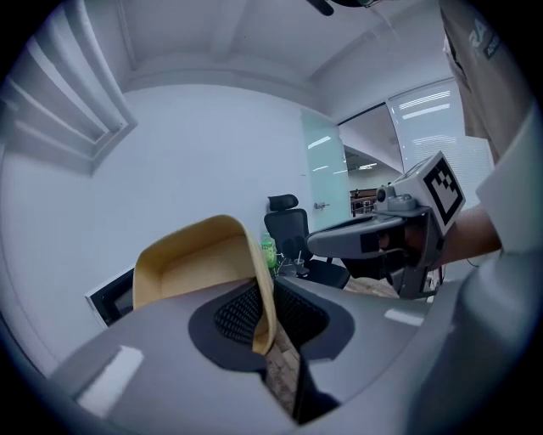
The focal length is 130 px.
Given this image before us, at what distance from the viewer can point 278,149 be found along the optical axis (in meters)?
1.382

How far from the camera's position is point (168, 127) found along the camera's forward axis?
2.791 feet

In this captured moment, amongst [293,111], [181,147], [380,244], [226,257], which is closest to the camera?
[380,244]

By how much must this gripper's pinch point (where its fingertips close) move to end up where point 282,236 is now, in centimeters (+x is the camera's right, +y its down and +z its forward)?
(11.0, 13.9, 108.7)

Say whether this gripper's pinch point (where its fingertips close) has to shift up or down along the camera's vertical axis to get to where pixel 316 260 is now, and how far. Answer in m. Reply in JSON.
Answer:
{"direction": "down", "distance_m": 0.418}

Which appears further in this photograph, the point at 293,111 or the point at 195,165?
the point at 293,111

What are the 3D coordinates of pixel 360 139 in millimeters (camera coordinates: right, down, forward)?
(2249, -1924, 2542)

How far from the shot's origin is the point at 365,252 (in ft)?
0.348

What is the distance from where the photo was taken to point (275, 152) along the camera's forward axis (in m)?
1.364

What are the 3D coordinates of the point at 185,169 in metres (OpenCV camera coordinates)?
(-0.748, -0.413, 0.969)

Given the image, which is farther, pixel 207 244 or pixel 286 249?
pixel 286 249

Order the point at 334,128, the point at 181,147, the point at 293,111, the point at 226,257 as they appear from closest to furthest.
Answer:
the point at 226,257 < the point at 181,147 < the point at 293,111 < the point at 334,128

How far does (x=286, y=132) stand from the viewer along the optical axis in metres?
1.418

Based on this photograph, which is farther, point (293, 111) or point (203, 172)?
point (293, 111)

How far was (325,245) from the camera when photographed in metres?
0.132

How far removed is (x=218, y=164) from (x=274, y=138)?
718 millimetres

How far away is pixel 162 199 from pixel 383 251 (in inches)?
51.70

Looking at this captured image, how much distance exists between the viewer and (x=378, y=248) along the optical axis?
0.100 m

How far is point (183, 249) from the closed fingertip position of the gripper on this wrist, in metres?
0.119

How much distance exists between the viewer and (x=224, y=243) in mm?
139

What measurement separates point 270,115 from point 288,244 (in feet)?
4.925

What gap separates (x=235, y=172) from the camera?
1.180 metres

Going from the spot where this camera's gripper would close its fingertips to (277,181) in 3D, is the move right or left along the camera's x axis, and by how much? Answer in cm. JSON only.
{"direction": "right", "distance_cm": 7.4}

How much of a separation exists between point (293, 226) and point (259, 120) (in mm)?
1249

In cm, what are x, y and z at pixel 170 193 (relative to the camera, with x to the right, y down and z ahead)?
(-85.8, -19.7, 92.3)

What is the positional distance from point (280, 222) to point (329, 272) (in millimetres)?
656

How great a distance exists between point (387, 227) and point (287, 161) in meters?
1.501
